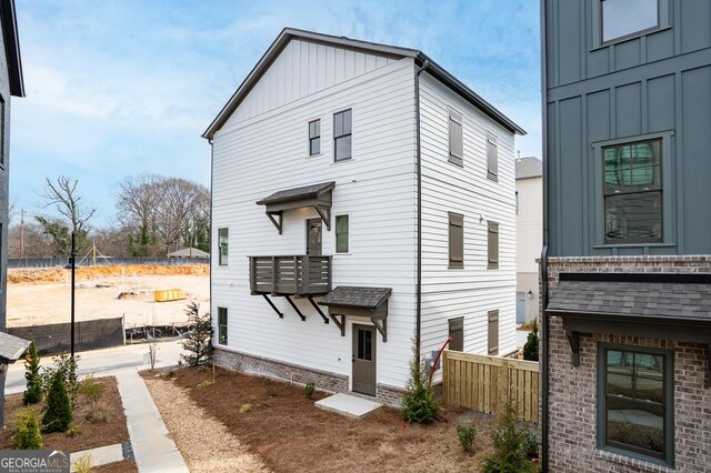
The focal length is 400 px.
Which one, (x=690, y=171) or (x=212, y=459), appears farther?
(x=212, y=459)

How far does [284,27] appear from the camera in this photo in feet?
44.4

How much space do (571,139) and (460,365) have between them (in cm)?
654

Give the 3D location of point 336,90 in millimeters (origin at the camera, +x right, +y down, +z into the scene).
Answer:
(-603, -4528, 12492)

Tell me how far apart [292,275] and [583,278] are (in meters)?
7.63

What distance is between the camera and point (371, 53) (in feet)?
37.8

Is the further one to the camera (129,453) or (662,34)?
(129,453)

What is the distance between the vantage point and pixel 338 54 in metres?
12.4

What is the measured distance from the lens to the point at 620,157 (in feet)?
21.4

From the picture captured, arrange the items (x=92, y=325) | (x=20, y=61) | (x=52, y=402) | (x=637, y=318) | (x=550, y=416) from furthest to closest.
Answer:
1. (x=92, y=325)
2. (x=20, y=61)
3. (x=52, y=402)
4. (x=550, y=416)
5. (x=637, y=318)

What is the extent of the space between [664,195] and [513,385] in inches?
228

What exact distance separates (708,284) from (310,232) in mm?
9828

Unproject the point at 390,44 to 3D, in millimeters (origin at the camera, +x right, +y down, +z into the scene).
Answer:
(948, -5189, 10914)

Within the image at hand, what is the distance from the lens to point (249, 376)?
14.7 meters

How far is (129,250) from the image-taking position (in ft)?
207

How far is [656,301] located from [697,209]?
147cm

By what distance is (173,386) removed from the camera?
14117 millimetres

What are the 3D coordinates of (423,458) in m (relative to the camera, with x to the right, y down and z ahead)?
(1.34, 4.35, 7.91)

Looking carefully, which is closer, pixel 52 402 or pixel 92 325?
pixel 52 402

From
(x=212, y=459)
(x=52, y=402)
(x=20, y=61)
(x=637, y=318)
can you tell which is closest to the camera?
(x=637, y=318)

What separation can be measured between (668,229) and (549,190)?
70.4 inches

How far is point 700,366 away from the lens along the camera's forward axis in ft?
18.4

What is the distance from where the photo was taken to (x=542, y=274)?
7.07 meters
